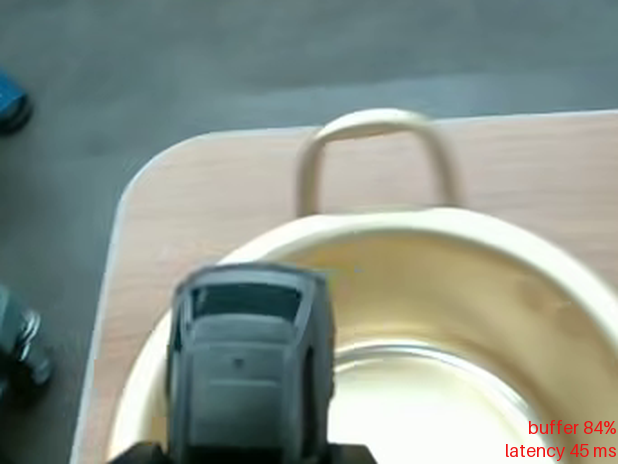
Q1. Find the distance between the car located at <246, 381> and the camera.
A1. 4.2 inches

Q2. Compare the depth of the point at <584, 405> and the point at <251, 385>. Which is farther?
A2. the point at <584, 405>

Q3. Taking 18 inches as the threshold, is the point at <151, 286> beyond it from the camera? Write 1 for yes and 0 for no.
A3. 0

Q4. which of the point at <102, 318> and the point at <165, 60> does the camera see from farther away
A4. the point at <165, 60>

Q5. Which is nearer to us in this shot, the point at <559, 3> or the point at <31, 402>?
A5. the point at <31, 402>

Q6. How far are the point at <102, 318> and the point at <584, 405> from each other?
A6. 8.1 inches

